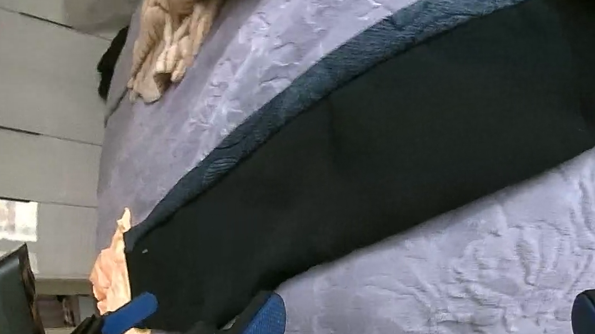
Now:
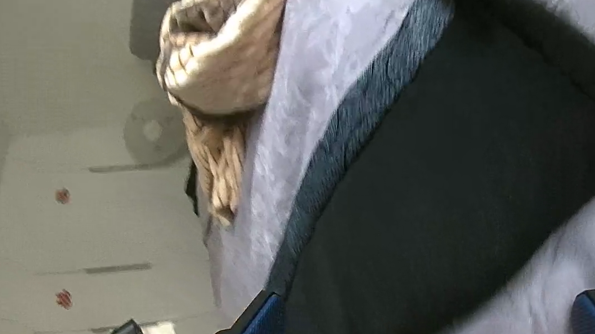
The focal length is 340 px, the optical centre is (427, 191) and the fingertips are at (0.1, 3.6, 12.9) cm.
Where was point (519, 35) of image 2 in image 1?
out of view
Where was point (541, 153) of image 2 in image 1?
out of view
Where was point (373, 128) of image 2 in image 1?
[457, 25]
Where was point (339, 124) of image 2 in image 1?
[423, 10]
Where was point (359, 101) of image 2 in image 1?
[454, 1]
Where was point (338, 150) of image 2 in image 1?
[410, 29]
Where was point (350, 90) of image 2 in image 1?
out of view
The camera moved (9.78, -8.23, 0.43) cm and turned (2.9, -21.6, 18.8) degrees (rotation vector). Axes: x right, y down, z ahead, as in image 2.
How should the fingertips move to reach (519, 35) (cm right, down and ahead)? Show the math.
Match in image 1: out of view, so can't triangulate
Estimated depth ≈ 11.6 cm
Right of the camera ≈ 3.5 cm
Down from the camera ≈ -5.9 cm
Offset = (right, down, depth) - fingertips = (3.5, -5.9, 11.6) - (0.1, 3.6, 12.9) = (3.4, -9.5, -1.3) cm
Would the fingertips close on that exact spot? no
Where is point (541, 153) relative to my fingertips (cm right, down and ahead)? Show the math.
Match in image 1: out of view, so can't triangulate
Estimated depth ≈ 12.3 cm
Right of the camera ≈ 4.3 cm
Down from the camera ≈ -1.4 cm
Offset = (right, down, depth) - fingertips = (4.3, -1.4, 12.3) - (0.1, 3.6, 12.9) = (4.2, -5.0, -0.6) cm
Would the fingertips close on that exact spot? no
